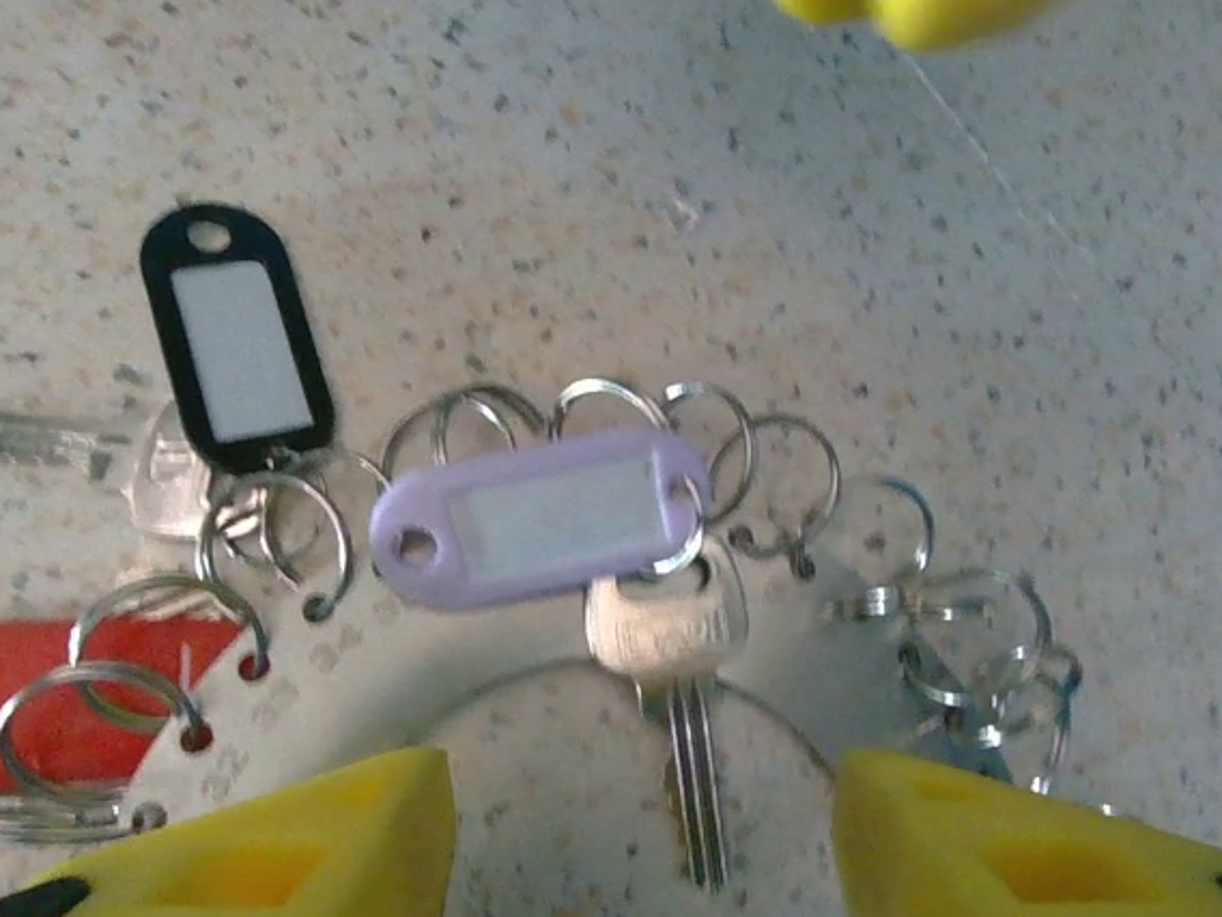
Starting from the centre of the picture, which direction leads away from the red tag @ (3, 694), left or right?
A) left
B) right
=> B) right
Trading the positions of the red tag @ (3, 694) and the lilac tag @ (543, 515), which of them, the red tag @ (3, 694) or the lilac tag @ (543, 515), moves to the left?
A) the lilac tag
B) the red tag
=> A) the lilac tag
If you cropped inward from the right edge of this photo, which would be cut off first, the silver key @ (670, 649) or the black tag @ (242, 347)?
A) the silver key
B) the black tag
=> A) the silver key
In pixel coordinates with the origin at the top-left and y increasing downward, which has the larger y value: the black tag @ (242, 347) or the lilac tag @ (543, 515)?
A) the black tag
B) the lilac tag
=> B) the lilac tag
